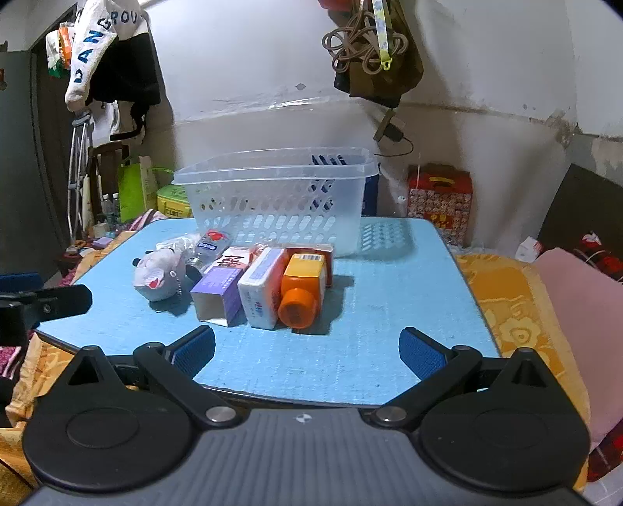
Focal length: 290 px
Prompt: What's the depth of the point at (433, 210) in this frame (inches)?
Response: Around 41.0 in.

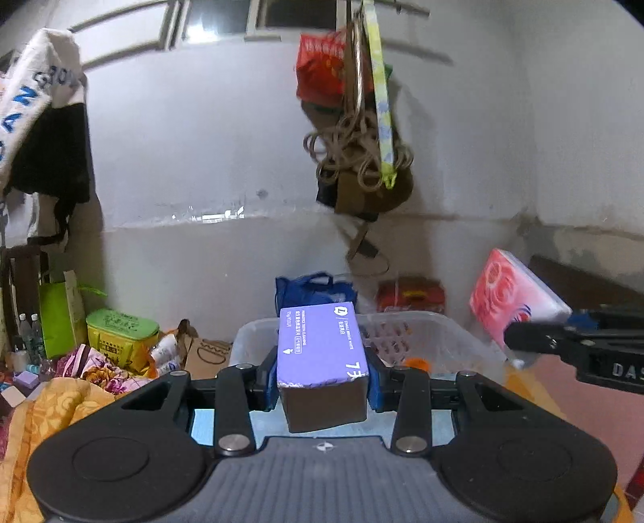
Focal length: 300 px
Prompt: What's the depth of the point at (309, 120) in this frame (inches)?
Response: Around 35.3 in.

